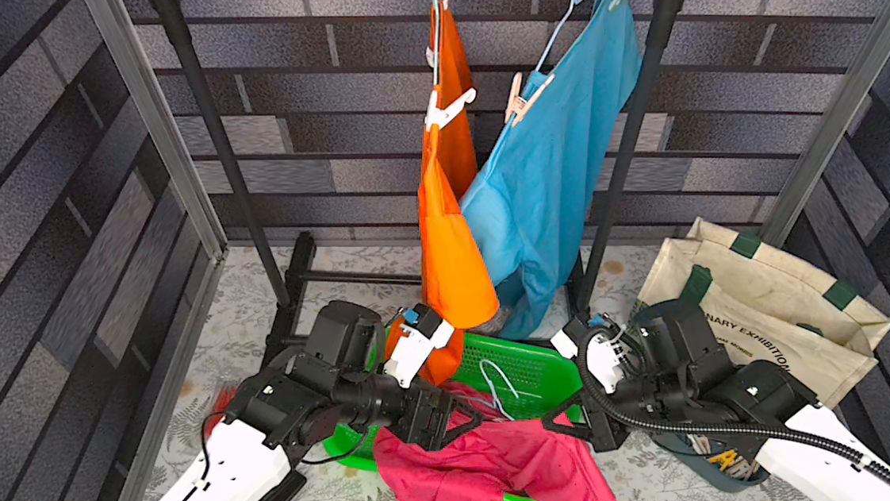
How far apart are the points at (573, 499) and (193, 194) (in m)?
0.92
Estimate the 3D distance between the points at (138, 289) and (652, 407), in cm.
86.0
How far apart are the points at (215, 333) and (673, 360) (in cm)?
85.7
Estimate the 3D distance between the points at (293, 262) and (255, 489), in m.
0.74
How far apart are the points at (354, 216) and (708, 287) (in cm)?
71.8
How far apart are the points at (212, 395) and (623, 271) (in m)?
0.82
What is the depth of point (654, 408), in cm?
60.5
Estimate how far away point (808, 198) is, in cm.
114.6
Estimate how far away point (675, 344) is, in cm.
57.1
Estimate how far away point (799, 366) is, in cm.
85.2
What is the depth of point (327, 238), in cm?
127.4
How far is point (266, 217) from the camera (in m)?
1.22
